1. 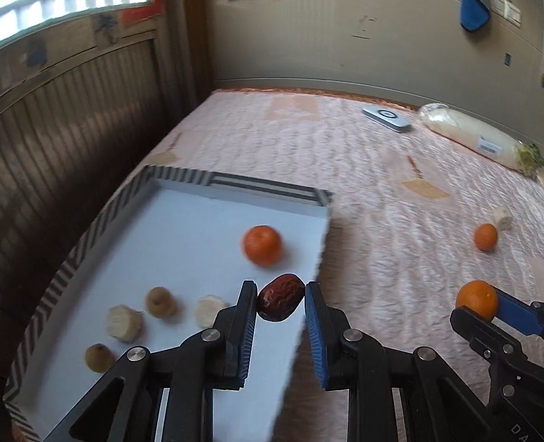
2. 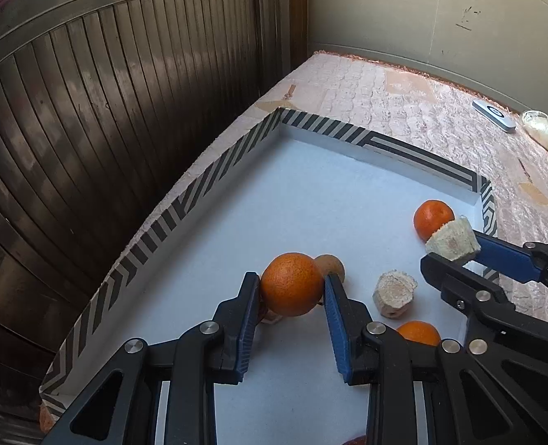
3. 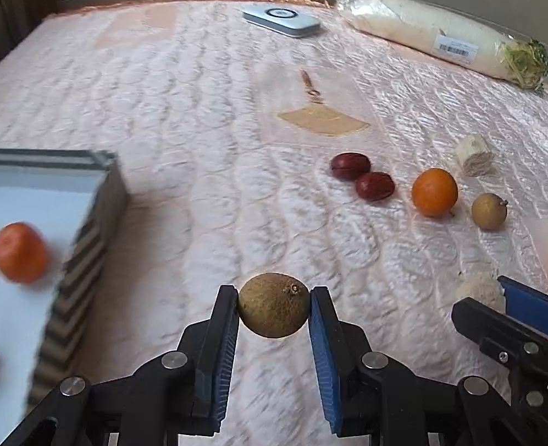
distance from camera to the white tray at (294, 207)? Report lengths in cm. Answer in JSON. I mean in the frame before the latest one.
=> {"result_cm": 20.5}
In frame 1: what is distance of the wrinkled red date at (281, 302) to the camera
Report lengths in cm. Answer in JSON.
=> {"result_cm": 10.8}
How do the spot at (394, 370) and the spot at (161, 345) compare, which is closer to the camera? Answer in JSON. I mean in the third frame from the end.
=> {"result": "spot at (394, 370)"}
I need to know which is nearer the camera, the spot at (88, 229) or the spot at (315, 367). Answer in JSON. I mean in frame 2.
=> {"result": "spot at (315, 367)"}
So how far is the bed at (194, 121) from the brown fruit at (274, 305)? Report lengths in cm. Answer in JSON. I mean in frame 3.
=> {"result_cm": 18.7}
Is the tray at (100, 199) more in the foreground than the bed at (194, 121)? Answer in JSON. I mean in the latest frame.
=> {"result": true}
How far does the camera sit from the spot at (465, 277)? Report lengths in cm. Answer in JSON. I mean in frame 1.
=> {"result_cm": 19.1}
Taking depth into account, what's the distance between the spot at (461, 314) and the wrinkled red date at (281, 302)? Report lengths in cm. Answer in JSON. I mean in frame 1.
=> {"result_cm": 11.1}
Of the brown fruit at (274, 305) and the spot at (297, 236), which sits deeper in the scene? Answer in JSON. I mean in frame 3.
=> {"result": "spot at (297, 236)"}
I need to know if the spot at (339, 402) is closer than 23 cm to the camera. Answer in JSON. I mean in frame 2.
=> {"result": true}
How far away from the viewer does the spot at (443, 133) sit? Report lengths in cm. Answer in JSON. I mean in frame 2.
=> {"result_cm": 27.8}
